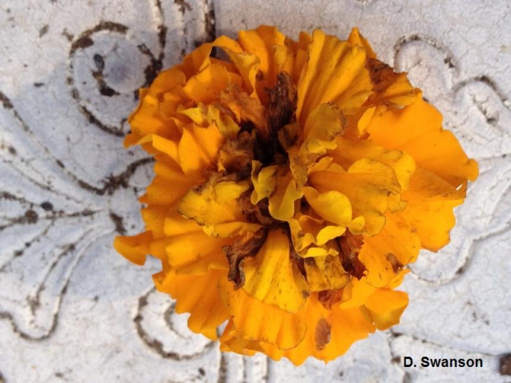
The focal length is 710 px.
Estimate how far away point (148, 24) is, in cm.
19.2
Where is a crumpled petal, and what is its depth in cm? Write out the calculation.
Pixel: (261, 319)
Opposite edges: (220, 294), (301, 340)
Size in pixels = √((301 − 220)² + (340 − 294)²) = 93 px
True size ≈ 2.1 cm
Distance = focal length × true size ÷ size in pixels = 710 × 2.1 ÷ 93 = 16.0 cm
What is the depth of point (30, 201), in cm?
21.1
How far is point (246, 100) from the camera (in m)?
0.159
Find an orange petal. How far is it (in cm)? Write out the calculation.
Pixel: (423, 140)
Opposite edges: (375, 114), (476, 176)
Size in pixels = √((476 − 375)² + (176 − 114)²) = 119 px
True size ≈ 2.7 cm
Distance = focal length × true size ÷ size in pixels = 710 × 2.7 ÷ 119 = 16.1 cm
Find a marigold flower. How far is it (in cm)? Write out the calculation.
Pixel: (290, 189)
Opposite edges: (275, 358), (305, 35)
Size in pixels = √((305 − 275)² + (358 − 35)²) = 324 px
True size ≈ 7.3 cm
Distance = focal length × true size ÷ size in pixels = 710 × 7.3 ÷ 324 = 16.0 cm
